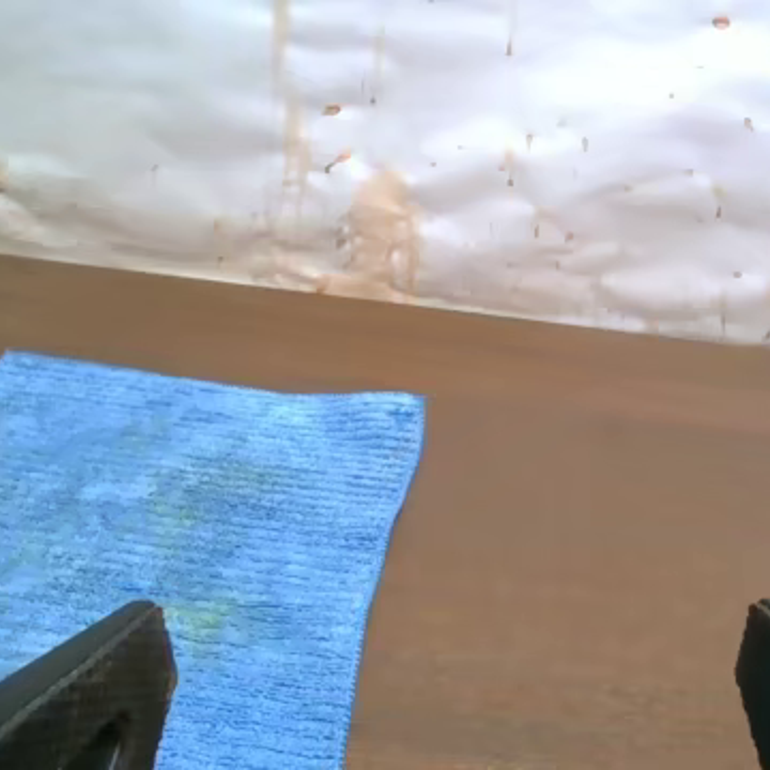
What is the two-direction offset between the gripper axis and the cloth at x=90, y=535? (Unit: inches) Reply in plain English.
To center the cloth at x=90, y=535 on the tool axis, the gripper moves 7.2in left and 5.6in down.
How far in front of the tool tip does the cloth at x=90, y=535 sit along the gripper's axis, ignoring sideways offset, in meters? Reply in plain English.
The forward offset of the cloth at x=90, y=535 from the gripper's fingertips along the approach axis is 0.188m.
